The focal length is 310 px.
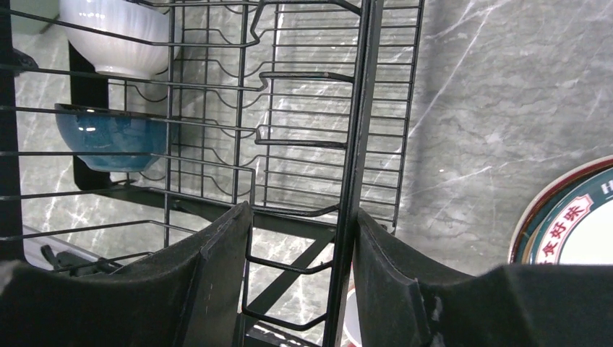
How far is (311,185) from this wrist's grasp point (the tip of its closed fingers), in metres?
0.228

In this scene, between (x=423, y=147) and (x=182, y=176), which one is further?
(x=182, y=176)

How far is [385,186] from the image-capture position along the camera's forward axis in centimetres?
35.0

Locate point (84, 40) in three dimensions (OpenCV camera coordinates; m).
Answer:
(-0.233, -0.134, 0.317)

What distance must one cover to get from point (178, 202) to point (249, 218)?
1.036ft

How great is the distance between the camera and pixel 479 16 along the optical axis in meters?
0.304

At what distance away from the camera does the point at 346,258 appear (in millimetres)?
129

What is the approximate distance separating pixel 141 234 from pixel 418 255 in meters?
0.486

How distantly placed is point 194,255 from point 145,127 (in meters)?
0.321

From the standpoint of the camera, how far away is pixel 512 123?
0.306m

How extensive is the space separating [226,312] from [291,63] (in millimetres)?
320

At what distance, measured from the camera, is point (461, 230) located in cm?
33.0

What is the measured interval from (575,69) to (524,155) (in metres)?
0.087

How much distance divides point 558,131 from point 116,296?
14.42 inches

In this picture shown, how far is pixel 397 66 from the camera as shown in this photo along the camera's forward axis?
0.333 metres

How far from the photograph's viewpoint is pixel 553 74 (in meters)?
0.291

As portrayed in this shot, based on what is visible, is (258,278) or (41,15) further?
(41,15)

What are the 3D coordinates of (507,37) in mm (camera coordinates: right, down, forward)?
(189, -129, 299)

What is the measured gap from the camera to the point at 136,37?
323mm

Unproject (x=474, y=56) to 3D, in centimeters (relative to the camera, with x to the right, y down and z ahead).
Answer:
(16.2, -11.5, 31.0)

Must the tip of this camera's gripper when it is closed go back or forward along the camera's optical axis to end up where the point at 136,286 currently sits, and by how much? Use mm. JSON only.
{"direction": "back", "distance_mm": 99}

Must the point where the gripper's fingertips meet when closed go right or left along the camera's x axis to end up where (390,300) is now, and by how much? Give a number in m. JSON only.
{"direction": "right", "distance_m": 0.022}

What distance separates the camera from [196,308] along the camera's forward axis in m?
0.074

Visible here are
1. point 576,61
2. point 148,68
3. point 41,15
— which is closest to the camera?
point 576,61

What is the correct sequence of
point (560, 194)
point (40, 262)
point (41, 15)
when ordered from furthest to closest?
point (40, 262) > point (41, 15) > point (560, 194)

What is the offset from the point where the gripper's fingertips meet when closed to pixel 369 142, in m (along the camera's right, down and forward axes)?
(0.069, -0.052, 0.201)

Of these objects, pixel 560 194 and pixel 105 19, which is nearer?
pixel 560 194
